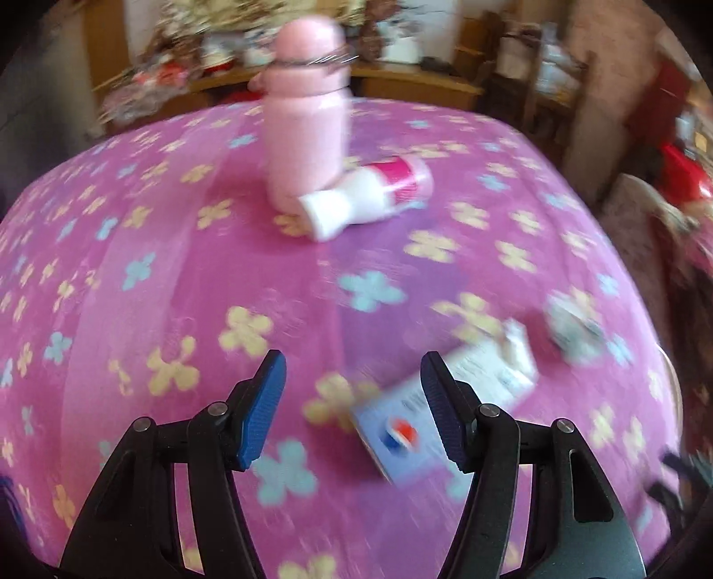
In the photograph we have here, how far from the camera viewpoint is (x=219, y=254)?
20.4cm

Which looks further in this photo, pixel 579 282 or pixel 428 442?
pixel 579 282

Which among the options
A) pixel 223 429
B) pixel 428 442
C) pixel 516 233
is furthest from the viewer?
pixel 516 233

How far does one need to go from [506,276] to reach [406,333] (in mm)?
112

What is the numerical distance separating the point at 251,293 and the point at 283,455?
0.365 ft

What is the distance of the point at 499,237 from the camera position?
241 mm

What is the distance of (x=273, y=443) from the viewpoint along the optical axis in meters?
0.13

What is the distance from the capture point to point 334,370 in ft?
0.53

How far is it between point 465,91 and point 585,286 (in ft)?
3.93

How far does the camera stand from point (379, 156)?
0.31 meters

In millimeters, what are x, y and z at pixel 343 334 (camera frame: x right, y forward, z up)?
(-6, 174, -28)

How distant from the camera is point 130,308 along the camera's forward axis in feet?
0.55

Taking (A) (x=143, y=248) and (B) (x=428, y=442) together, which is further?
(A) (x=143, y=248)

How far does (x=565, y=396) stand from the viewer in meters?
0.15

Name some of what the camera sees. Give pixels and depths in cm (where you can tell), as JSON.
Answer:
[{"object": "flat white-and-blue carton", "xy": [485, 373]}, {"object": "crumpled pale wrapper", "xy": [574, 330], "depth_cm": 16.0}, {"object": "pink label", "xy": [399, 178], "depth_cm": 20.5}, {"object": "pink flask", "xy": [307, 133], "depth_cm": 16.8}]

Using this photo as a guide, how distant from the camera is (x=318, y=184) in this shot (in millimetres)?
203

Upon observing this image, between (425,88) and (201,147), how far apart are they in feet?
3.53

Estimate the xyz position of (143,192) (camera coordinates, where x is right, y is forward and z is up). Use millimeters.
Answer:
(-262, 253, 124)
